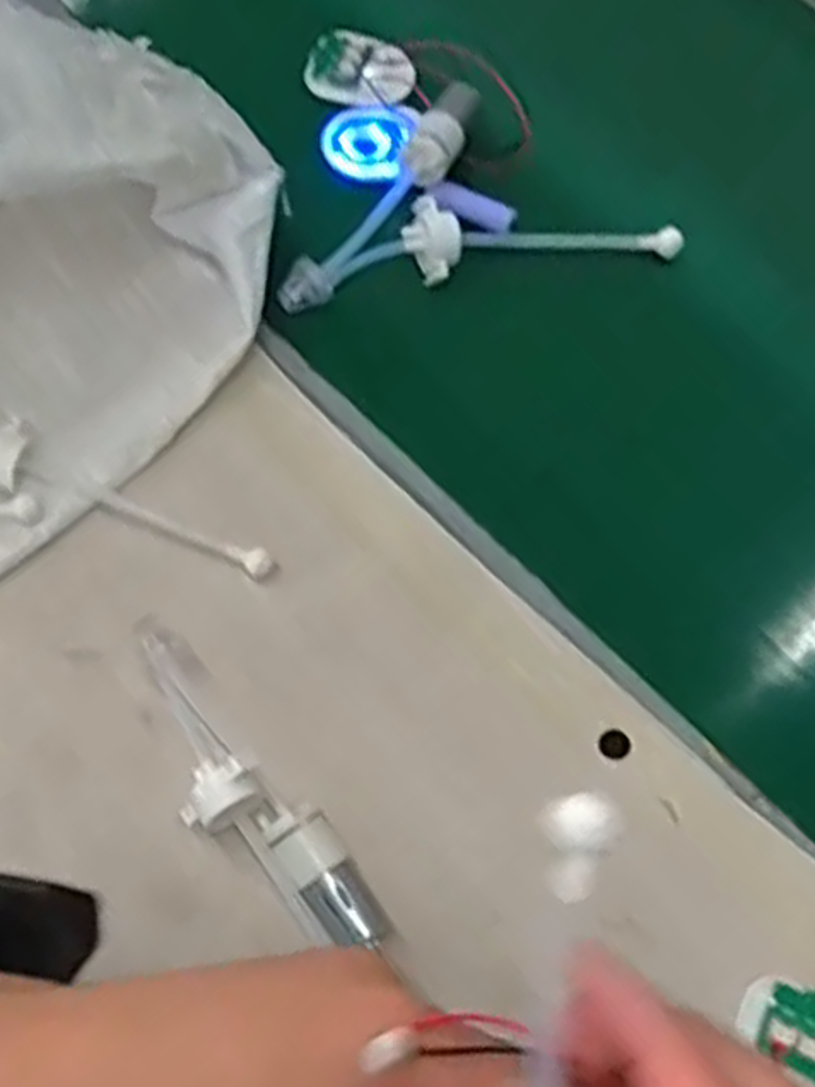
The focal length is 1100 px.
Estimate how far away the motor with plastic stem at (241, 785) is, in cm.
44.3
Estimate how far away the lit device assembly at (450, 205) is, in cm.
59.8
